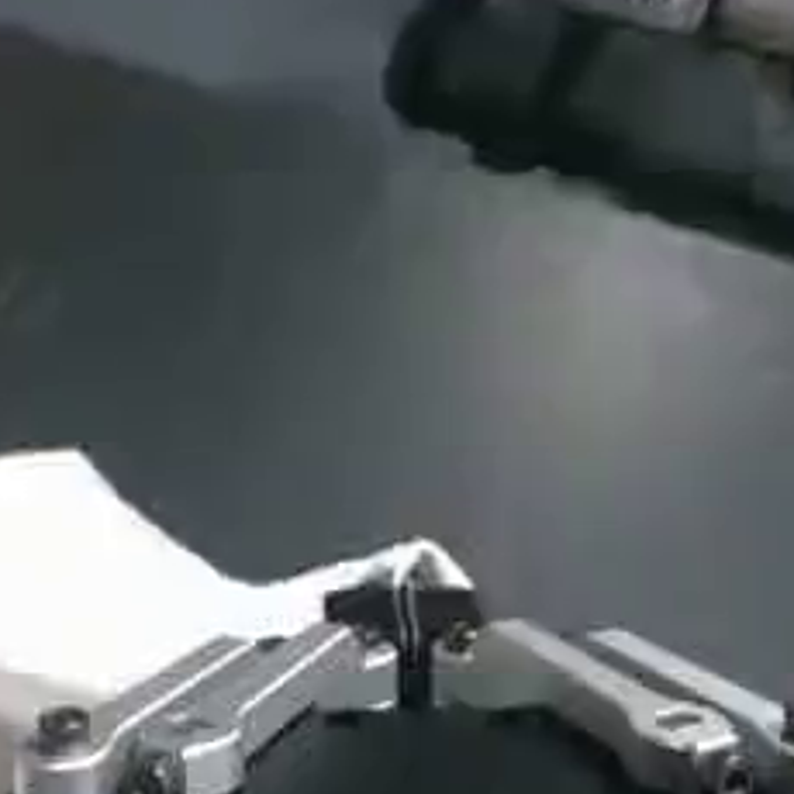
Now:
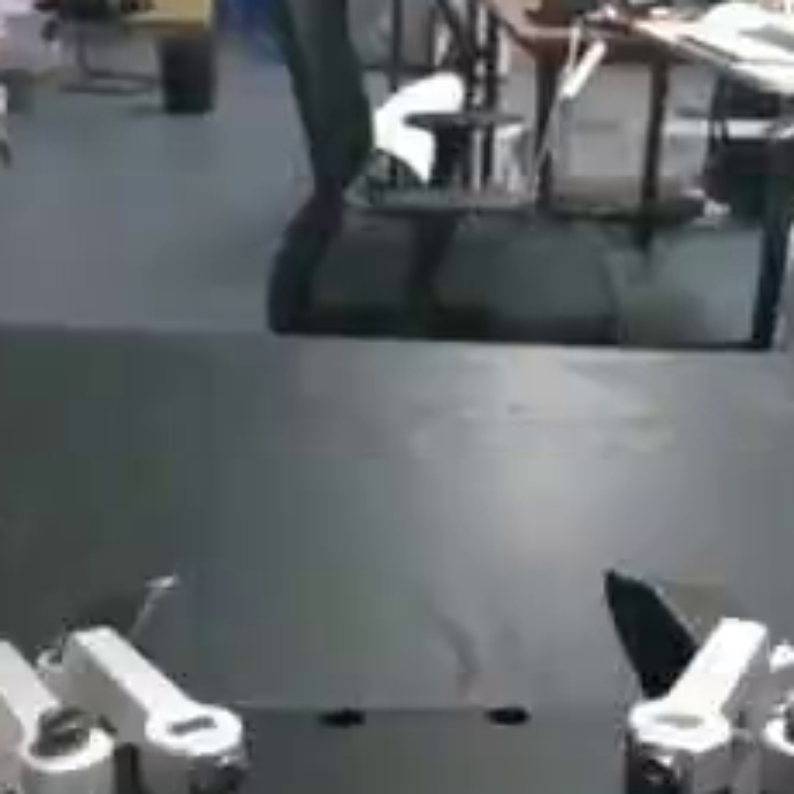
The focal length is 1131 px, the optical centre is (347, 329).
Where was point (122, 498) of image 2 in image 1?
[155, 297]
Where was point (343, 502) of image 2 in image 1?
[398, 364]
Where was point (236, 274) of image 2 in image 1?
[363, 27]
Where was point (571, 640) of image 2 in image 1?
[612, 611]
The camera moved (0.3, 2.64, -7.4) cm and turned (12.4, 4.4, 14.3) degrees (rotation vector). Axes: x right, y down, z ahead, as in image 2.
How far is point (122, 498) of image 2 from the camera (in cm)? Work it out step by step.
Same point in image 1: (155, 297)
Lens distortion: small
With the camera's turn undone = (155, 297) rotated by (-12.4, -4.4, -14.3) degrees = (89, 605)
Parallax in y = 605 − 498 = 107 px
Pixels from centre = 605 − 329 = 276 px
Depth = (focal length × move down − pixels from centre × move ahead) ÷ parallax = (1131 × 2.64 − 276 × (-7.4)) ÷ 107 = (2985.84 − (-2042.4)) ÷ 107 = 5028.24 ÷ 107 = 47.0 cm
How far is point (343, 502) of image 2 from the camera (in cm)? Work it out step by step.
Same point in image 1: (398, 364)
Lens distortion: small
With the camera's turn undone = (398, 364) rotated by (-12.4, -4.4, -14.3) degrees = (350, 609)
Parallax in y = 609 − 502 = 107 px
Pixels from centre = 609 − 329 = 280 px
Depth = (focal length × move down − pixels from centre × move ahead) ÷ parallax = (1131 × 2.64 − 280 × (-7.4)) ÷ 107 = (2985.84 − (-2072)) ÷ 107 = 5057.84 ÷ 107 = 47.3 cm
